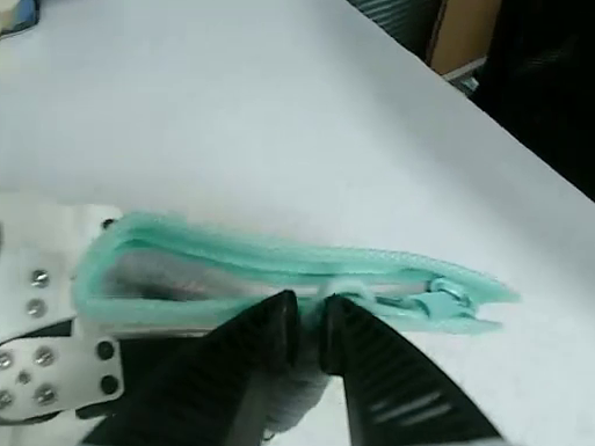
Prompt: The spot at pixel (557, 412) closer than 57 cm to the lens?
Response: yep

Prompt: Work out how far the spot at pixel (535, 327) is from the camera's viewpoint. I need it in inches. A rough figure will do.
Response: Estimated at 16 in.

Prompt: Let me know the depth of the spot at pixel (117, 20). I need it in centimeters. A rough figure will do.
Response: 51 cm from the camera.

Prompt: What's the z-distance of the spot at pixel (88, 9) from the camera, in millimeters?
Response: It's roughly 507 mm from the lens.

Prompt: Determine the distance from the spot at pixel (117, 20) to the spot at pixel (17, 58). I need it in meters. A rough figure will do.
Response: My estimate is 0.10 m.

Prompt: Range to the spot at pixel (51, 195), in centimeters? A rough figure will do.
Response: It's about 39 cm away.

